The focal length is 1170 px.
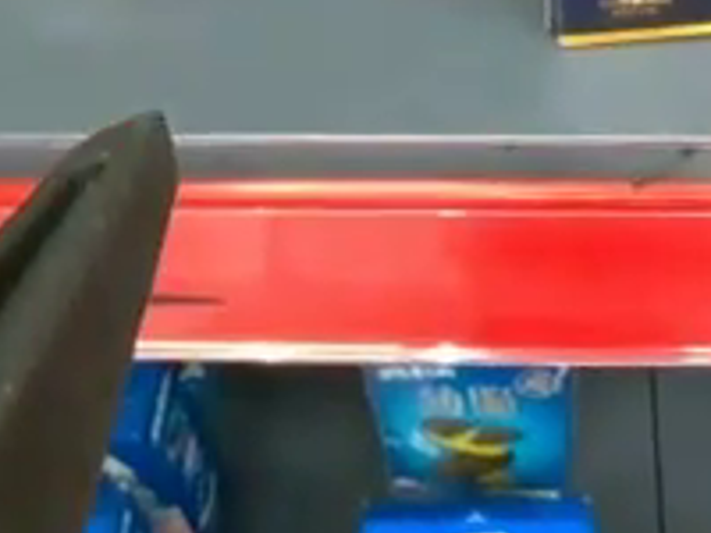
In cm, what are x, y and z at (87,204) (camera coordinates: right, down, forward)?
(-2.3, -0.6, 10.9)

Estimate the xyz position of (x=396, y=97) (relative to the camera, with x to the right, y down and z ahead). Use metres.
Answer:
(0.009, -0.036, 0.246)

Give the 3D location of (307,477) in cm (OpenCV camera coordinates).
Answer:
(-2.3, 11.0, 63.1)

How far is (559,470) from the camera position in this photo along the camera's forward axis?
572mm

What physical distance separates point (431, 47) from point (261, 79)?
37 mm

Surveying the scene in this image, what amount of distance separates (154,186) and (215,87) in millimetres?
139

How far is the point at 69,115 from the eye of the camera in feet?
0.84

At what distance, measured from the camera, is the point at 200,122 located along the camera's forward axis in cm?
24.8

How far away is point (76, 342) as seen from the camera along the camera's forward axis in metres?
0.10

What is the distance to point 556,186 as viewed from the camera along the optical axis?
8.99 inches

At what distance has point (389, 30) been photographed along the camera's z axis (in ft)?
0.85

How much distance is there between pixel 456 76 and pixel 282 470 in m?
0.42

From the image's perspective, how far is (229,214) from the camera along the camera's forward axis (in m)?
0.24

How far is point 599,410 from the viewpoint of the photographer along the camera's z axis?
639mm

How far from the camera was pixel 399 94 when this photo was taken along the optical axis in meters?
0.25

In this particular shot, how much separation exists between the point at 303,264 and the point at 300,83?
39 millimetres
